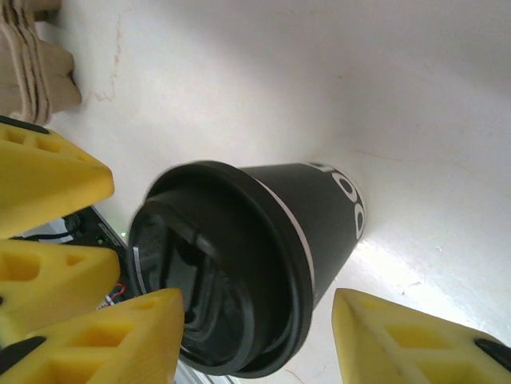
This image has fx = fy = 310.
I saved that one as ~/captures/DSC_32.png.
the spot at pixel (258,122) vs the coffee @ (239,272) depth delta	5.3 in
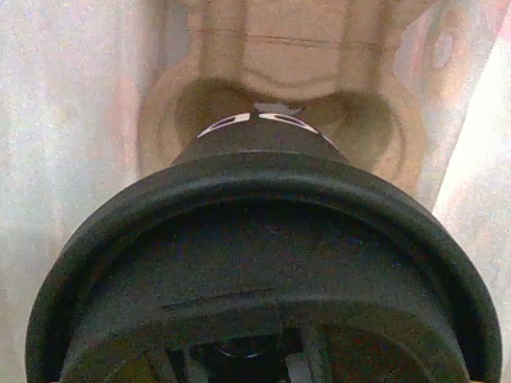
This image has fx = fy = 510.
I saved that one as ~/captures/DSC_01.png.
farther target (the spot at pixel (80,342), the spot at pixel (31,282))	the spot at pixel (31,282)
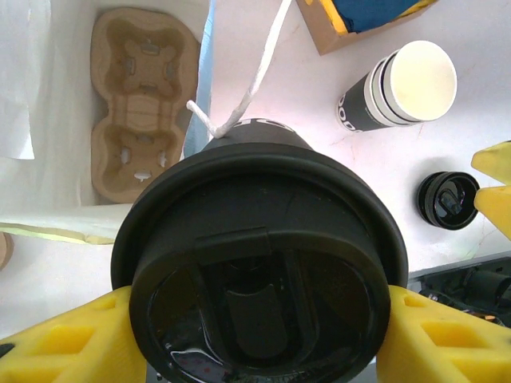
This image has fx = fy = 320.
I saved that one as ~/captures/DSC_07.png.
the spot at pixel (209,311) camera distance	3.0 in
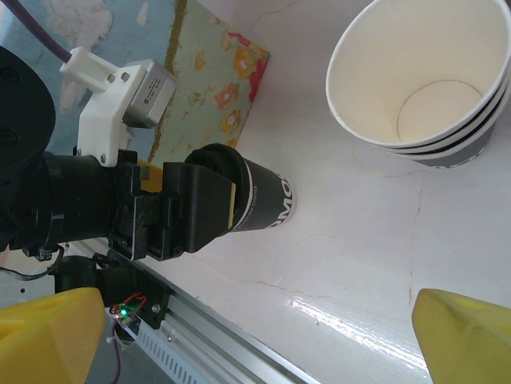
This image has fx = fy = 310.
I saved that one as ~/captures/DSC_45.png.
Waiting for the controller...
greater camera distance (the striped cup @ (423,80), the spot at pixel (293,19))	the spot at pixel (293,19)
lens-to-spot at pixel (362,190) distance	12.4 in
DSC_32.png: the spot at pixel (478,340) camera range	2.5 in
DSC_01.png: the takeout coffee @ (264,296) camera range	2.6 in
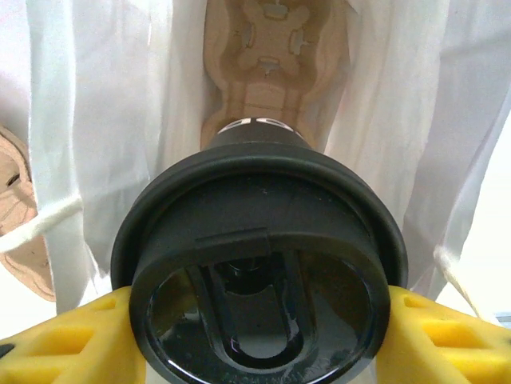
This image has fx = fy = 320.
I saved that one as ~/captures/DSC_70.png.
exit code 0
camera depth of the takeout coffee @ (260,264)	3.1 in
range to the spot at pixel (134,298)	3.0 in
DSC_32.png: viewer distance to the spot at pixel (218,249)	3.7 in
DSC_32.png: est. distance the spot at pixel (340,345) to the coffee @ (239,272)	1.4 in
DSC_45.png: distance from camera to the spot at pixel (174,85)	8.5 in
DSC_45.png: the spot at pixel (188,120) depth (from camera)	13.9 in
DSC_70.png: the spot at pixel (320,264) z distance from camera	3.0 in
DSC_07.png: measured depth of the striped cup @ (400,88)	13.4 in
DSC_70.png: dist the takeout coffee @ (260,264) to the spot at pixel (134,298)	1.2 in
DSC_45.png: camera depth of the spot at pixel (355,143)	12.8 in
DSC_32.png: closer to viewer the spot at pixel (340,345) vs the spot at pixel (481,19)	the spot at pixel (340,345)
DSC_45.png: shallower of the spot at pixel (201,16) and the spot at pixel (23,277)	the spot at pixel (201,16)
